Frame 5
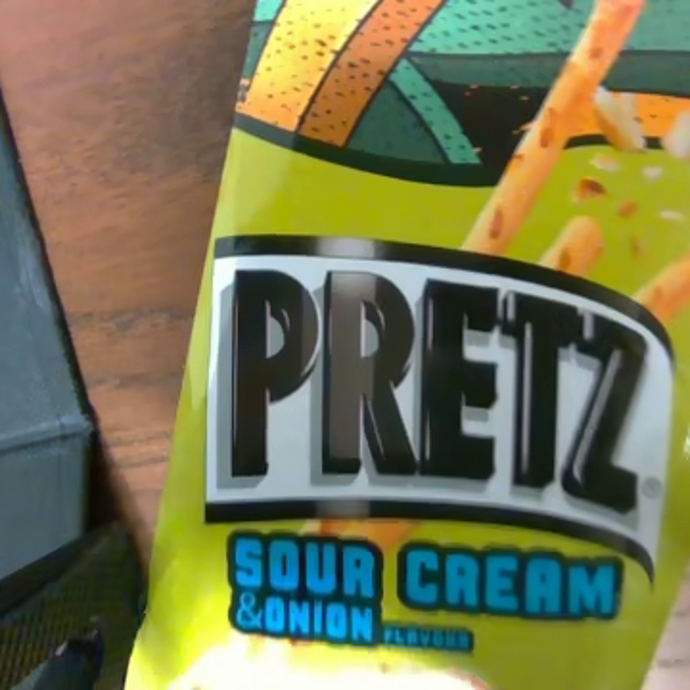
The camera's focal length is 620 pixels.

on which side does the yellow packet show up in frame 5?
right
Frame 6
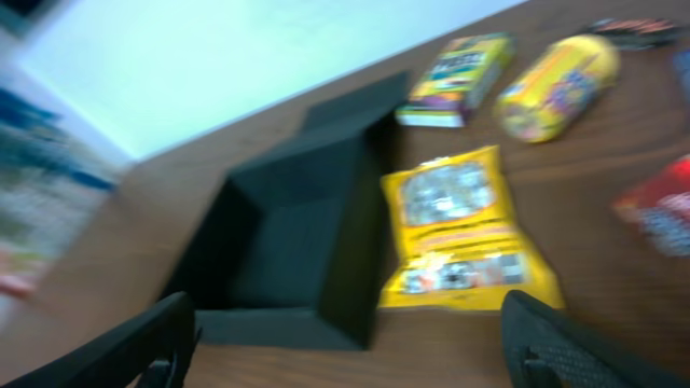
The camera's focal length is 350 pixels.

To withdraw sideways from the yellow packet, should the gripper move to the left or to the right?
left
